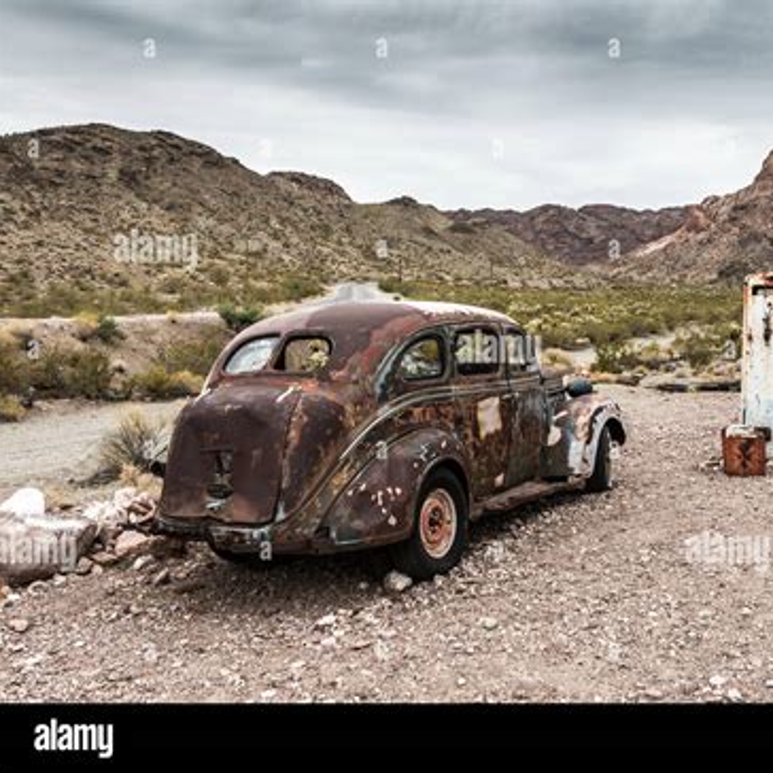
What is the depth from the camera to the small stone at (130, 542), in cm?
666.8
